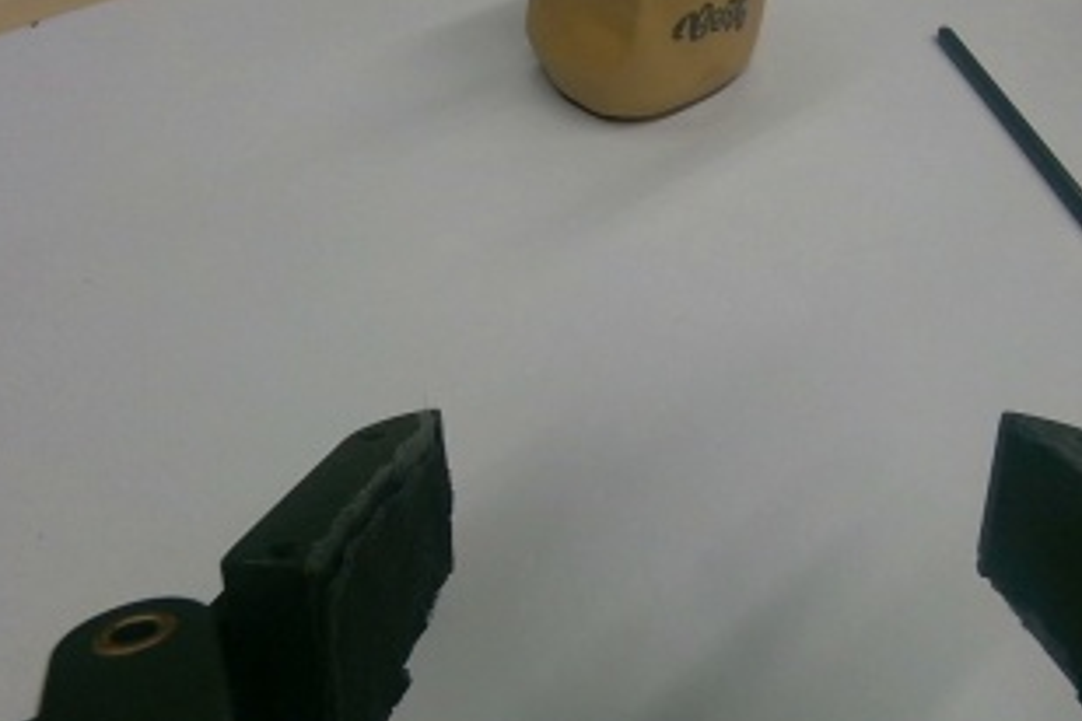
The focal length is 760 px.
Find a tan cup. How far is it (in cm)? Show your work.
Location: (642, 50)
Endpoints: (537, 54), (751, 54)
Size in pixels = 751 - 537 = 214 px
True size ~ 7.6 cm
Depth = focal length * true size / size in pixels = 760 * 7.6 / 214 = 27.0 cm
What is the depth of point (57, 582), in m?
0.171
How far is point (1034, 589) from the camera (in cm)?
8.9
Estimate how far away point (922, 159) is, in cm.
26.7
